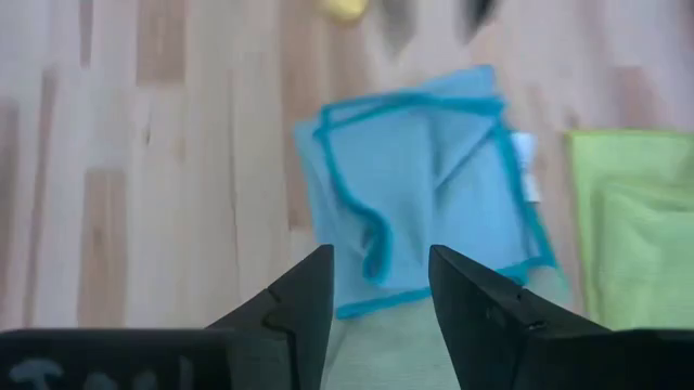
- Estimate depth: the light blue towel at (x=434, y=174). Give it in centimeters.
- 29.5 centimeters.
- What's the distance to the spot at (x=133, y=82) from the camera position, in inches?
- Somewhere near 12.7 inches.
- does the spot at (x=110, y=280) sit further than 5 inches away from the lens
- yes
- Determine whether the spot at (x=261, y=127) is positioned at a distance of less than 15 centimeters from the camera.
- no
